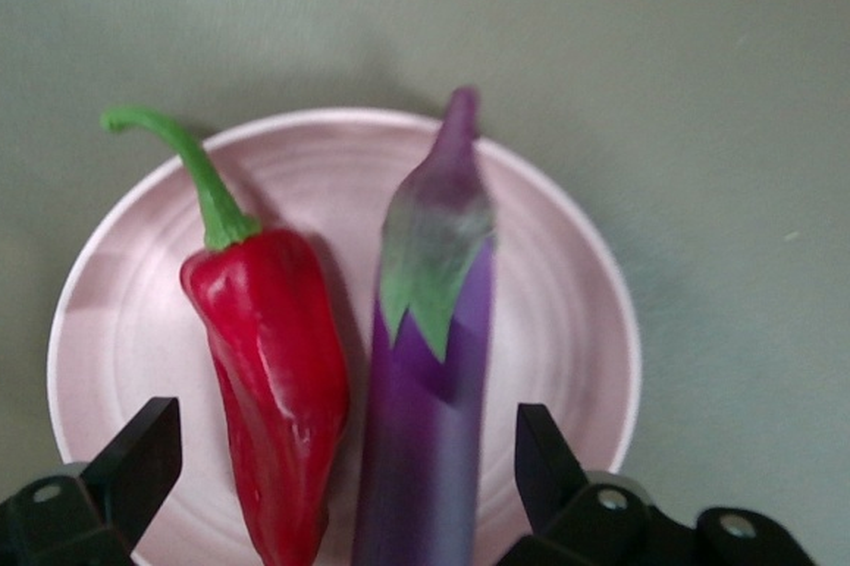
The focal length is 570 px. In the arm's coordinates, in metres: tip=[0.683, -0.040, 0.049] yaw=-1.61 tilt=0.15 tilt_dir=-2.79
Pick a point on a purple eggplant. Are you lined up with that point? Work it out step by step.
Purple eggplant: pixel (417, 499)
Spot straight below the gripper: (349, 407)
Offset right in the image ≈ 0.019 m
Offset up in the image ≈ -0.016 m
Image right, in the arm's axes = (cos(yaw), sin(yaw)) = (cos(-1.61), sin(-1.61)) = (-0.039, -0.999)
Image up, in the arm's axes = (-sin(yaw), cos(yaw)) = (0.999, -0.039)
Move = offset right · image right + offset up · image up = 0.019 · (-0.039, -0.999) + (-0.016) · (0.999, -0.039) = (-0.017, -0.018) m
Goal = tip + move = (0.683, -0.040) + (-0.017, -0.018) = (0.666, -0.058) m
Length of the move = √((-0.017)² + (-0.018)²) = 0.025 m
Lined up (within 0.02 m)? 0.025 ≥ 0.02, so no
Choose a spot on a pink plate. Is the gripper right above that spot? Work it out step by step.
Pink plate: pixel (319, 170)
Spot straight below the gripper: (349, 407)
Offset right in the image ≈ -0.008 m
Offset up in the image ≈ 0.072 m
Image right, in the arm's axes = (cos(yaw), sin(yaw)) = (cos(-1.61), sin(-1.61)) = (-0.039, -0.999)
Image up, in the arm's axes = (-sin(yaw), cos(yaw)) = (0.999, -0.039)
Move = offset right · image right + offset up · image up = -0.008 · (-0.039, -0.999) + 0.072 · (0.999, -0.039) = (0.072, 0.005) m
Goal = tip + move = (0.683, -0.040) + (0.072, 0.005) = (0.755, -0.035) m
Length of the move = √(0.072² + 0.005²) = 0.072 m
Lined up (within 0.02 m)? 0.072 ≥ 0.02, so no
